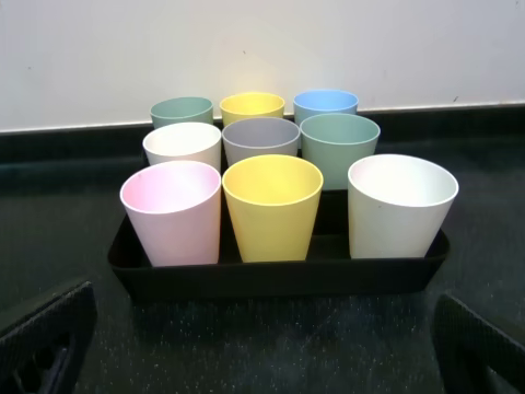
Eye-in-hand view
Judging by the image, how wide do you think the pink cup at [171, 192] is? [centimetres] -> 7.0 cm
For this image, determine the depth of the white cup at [401, 190]. [centimetres] -> 29.4 cm
What distance separates the yellow cup at [272, 182] from the camera? [centimetres] -> 31.7 cm
Check whether the yellow cup at [272, 182] measures more than 10 cm from side to side. -> No
What's the distance to the pink cup at [171, 192] from the camera position? [centimetres] -> 31.3 cm
